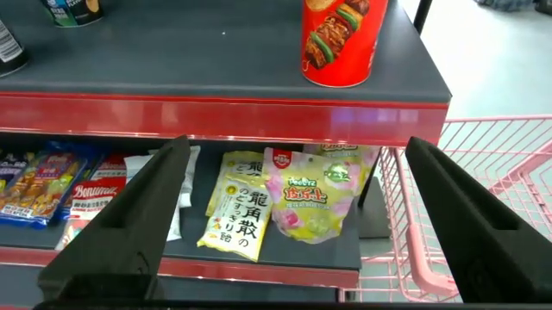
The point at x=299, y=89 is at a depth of 25 centimeters.
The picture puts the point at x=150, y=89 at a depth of 26 centimeters.
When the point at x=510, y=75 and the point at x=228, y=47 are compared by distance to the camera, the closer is the point at x=228, y=47.
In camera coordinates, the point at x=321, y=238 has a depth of 58 centimeters.
